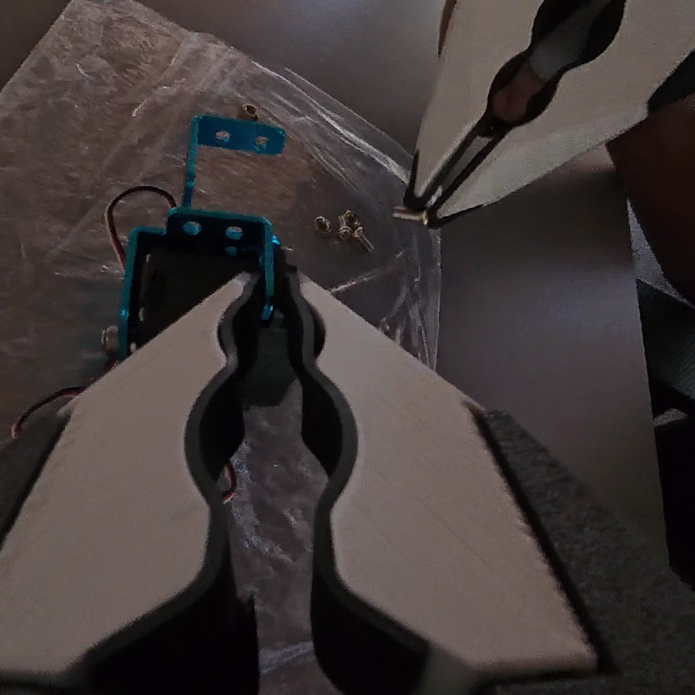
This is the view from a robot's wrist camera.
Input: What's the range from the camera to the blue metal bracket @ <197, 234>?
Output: about 15.3 cm
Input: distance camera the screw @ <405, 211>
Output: about 19.1 cm
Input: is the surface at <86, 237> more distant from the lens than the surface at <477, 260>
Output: no
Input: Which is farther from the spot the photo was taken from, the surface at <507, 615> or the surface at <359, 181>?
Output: the surface at <359, 181>
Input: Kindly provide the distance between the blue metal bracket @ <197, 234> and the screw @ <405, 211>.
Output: about 6.5 cm
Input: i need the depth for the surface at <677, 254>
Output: about 41.0 cm
